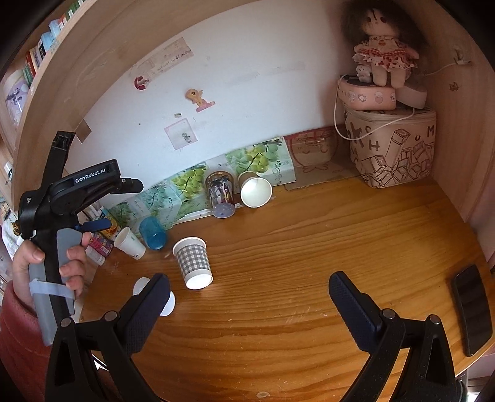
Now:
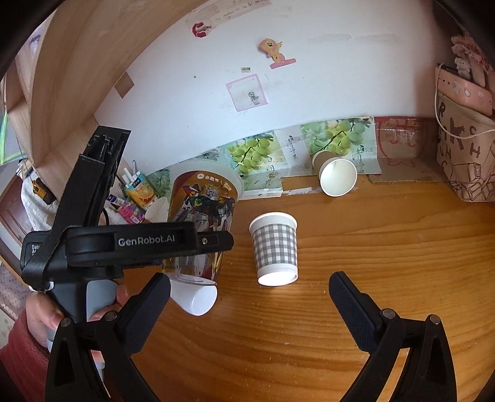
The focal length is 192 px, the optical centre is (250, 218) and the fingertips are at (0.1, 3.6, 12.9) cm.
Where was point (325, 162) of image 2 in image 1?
[244, 182]
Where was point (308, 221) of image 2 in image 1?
[237, 230]
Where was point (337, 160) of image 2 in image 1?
[253, 179]
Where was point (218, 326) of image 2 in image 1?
[181, 317]
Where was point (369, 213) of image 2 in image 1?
[283, 215]
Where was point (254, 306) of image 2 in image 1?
[202, 298]
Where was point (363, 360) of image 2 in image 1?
[288, 324]
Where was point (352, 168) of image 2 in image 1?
[267, 183]
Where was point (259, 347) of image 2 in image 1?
[211, 326]
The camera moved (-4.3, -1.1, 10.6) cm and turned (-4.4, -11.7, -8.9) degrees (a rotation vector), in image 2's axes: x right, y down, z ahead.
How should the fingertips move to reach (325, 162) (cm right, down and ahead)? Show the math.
Same point in image 1: (244, 182)
Lens distortion: too large to triangulate
Estimated depth ≈ 29.8 cm
Right of the camera ≈ 12.8 cm
Down from the camera ≈ -9.6 cm
Offset = (right, down, depth) - fingertips = (12.8, -9.6, 29.8) - (0.1, 3.6, 12.9) = (12.7, -13.2, 16.9) cm
Is that point where the fingertips would close? no
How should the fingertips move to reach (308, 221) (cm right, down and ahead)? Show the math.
Same point in image 1: (237, 230)
Lens distortion: too large to triangulate
Estimated depth ≈ 31.7 cm
Right of the camera ≈ 9.9 cm
Down from the camera ≈ 0.4 cm
Offset = (right, down, depth) - fingertips = (9.9, 0.4, 31.7) - (0.1, 3.6, 12.9) = (9.8, -3.2, 18.8) cm
Is that point where the fingertips would close? no
